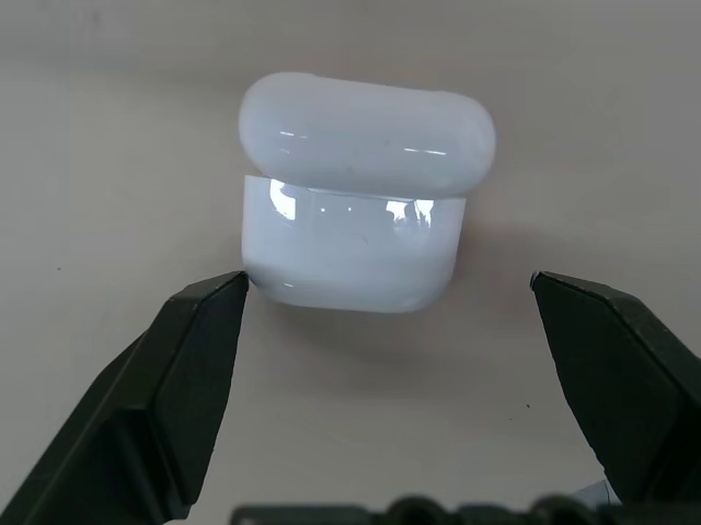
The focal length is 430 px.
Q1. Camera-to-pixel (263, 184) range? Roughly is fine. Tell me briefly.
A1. The distance between the lens and pixel (263, 184) is 3in.

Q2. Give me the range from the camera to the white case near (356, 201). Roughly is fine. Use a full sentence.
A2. The white case near (356, 201) has a depth from the camera of 3in.

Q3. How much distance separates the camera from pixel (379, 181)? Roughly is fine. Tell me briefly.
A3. The z-distance from the camera to pixel (379, 181) is 3in.

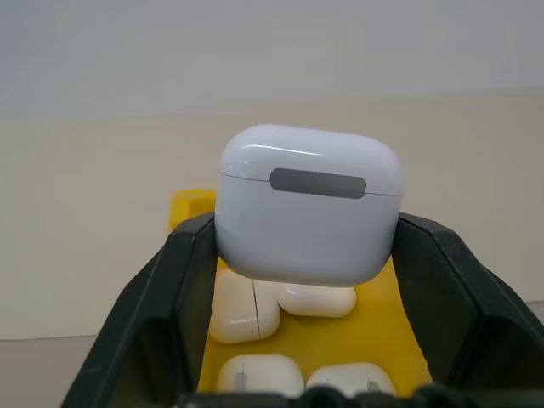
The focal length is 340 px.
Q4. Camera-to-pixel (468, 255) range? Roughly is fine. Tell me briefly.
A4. The distance between the lens and pixel (468, 255) is 3in.

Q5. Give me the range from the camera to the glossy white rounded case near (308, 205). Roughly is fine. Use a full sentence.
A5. The glossy white rounded case near (308, 205) has a depth from the camera of 3in.

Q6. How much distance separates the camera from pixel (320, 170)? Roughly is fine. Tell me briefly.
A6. The z-distance from the camera to pixel (320, 170) is 3in.

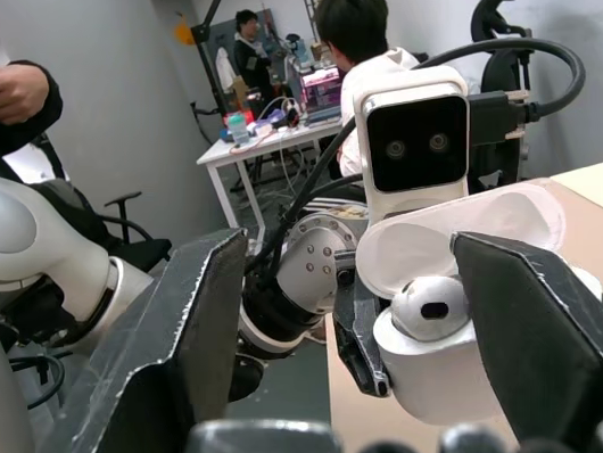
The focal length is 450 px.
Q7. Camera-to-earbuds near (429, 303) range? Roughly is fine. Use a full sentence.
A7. The distance between the lens and the earbuds near (429, 303) is 4in.

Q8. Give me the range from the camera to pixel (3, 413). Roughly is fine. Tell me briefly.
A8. Pixel (3, 413) has a depth from the camera of 8in.

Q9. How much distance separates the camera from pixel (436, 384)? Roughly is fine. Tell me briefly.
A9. The z-distance from the camera to pixel (436, 384) is 4in.

